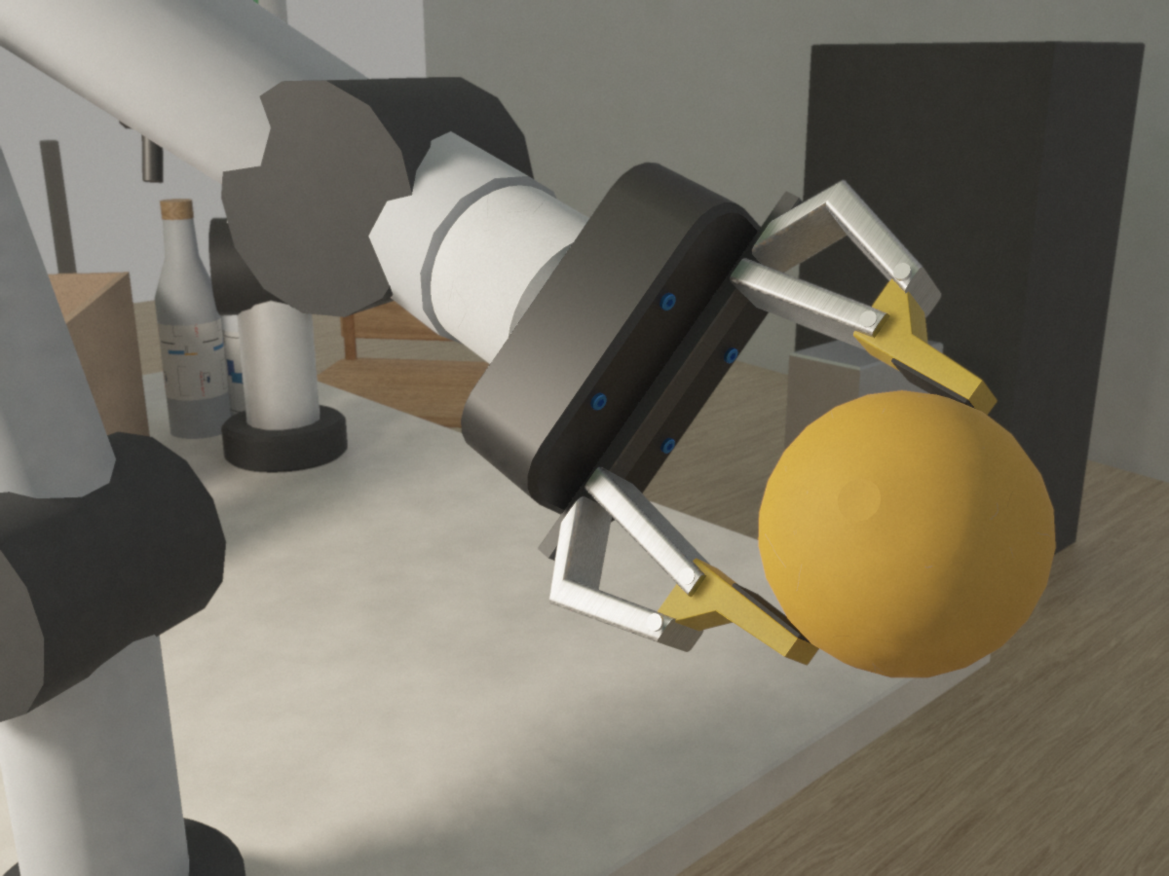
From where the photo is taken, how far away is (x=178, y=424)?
1.154 meters

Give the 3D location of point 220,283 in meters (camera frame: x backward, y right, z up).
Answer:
(-1.011, -0.317, 0.134)

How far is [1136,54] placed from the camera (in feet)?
8.019

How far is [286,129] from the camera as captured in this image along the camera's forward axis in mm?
394

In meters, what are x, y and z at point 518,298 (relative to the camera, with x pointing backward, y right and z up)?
(-0.345, -0.020, 0.042)

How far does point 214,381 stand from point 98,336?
18.8cm

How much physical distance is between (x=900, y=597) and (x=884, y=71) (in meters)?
2.426

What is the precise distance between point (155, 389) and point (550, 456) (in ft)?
3.652

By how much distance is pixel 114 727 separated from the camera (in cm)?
42.9

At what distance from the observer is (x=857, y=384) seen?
1904mm

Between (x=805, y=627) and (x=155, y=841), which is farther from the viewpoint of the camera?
(x=155, y=841)

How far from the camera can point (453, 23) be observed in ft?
18.799

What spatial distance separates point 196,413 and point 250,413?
0.106 meters

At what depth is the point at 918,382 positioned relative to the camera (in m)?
0.301

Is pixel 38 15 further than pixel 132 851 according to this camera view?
No

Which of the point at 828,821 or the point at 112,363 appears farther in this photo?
the point at 828,821

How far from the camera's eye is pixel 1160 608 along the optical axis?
2.486m
